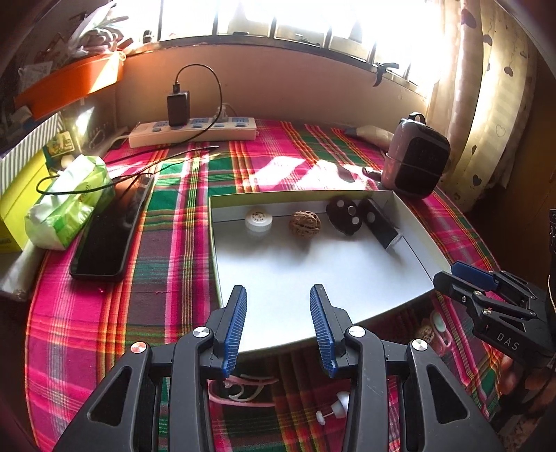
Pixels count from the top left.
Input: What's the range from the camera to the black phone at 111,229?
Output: 18.2 centimeters
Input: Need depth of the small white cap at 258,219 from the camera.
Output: 20.8 centimeters
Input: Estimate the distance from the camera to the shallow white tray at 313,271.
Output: 19.9 centimeters
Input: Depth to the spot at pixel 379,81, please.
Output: 42.8 centimeters
